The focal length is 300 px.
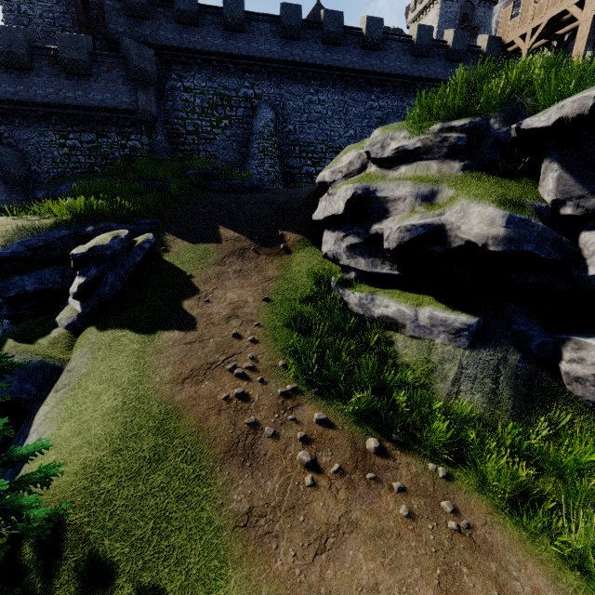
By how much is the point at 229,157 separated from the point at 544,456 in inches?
954

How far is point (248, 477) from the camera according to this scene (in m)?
5.66

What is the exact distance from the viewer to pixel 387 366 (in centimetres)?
857

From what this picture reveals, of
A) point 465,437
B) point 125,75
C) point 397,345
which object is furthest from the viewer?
point 125,75

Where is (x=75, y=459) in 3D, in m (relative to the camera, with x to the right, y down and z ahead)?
(-4.19, 3.06, 5.62)

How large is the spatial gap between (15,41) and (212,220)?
1481 centimetres

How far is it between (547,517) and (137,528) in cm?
678

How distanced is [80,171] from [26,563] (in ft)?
70.4

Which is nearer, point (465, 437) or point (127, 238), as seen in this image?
point (465, 437)

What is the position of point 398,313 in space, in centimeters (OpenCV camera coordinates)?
(291, 47, 857)

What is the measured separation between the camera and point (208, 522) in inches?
196

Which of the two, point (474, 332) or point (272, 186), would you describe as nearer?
point (474, 332)

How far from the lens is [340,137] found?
24.0m

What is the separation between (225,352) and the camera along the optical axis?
826 cm

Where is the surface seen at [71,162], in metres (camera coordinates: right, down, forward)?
(-14.34, -8.57, 18.84)

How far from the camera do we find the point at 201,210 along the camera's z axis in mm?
15102

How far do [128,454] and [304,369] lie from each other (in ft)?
14.2

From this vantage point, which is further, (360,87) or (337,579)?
(360,87)

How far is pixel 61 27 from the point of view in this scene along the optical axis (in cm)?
2027

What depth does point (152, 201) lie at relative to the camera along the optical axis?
1535cm

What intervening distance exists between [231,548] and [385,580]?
7.82ft

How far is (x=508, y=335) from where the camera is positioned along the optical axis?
24.3 ft

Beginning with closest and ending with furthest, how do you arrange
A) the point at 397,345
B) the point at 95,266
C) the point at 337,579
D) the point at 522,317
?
the point at 337,579 → the point at 522,317 → the point at 397,345 → the point at 95,266
